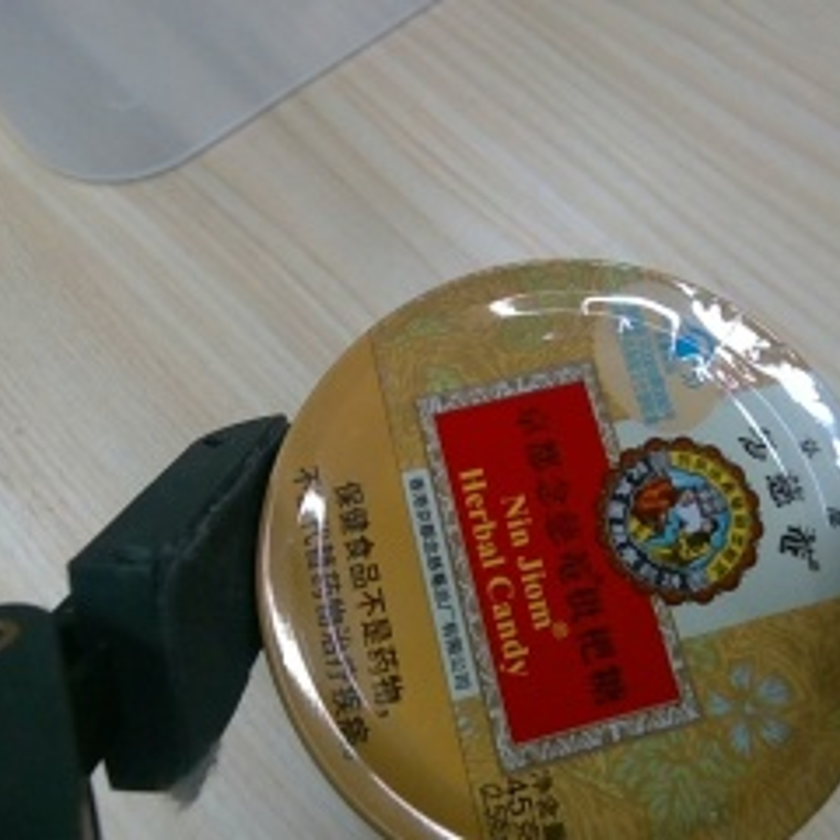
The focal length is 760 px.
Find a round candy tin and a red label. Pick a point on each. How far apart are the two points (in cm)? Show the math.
Round candy tin: pixel (575, 551), depth ≈ 7.5 cm
Red label: pixel (575, 645), depth ≈ 7.2 cm
Difference across the image ≈ 0.9 cm
Depth difference = 7.5 - 7.2 = 0.3 cm
Straight-line distance = √(difference across the image² + depth difference²) = √(0.9² + 0.3²) = 0.9 cm
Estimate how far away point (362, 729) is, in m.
0.070
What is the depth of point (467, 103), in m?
0.203
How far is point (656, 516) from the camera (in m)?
0.076
